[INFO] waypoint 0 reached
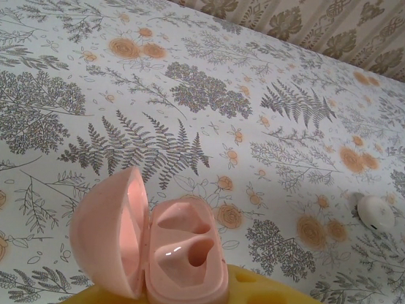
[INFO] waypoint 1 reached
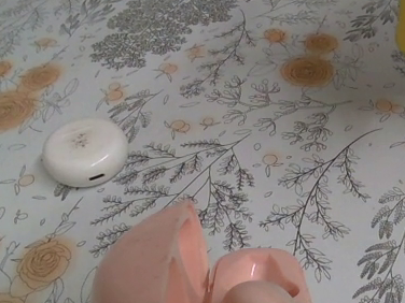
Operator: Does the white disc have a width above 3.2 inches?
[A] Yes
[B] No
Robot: [B]
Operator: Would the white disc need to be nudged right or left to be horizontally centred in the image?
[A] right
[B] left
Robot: [A]
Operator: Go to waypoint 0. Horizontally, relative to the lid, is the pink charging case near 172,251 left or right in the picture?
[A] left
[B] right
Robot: [B]
